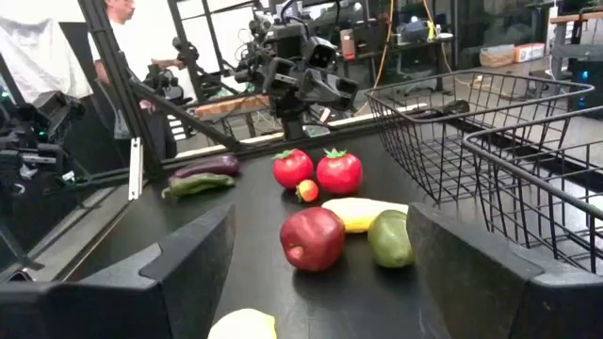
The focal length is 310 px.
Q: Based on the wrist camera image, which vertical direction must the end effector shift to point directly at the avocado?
Down.
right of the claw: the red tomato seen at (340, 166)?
Yes.
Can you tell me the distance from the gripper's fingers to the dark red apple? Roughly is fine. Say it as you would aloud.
Eight inches.
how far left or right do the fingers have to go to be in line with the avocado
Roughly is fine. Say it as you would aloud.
Right by three inches.
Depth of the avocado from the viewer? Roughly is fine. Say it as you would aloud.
Twelve inches.
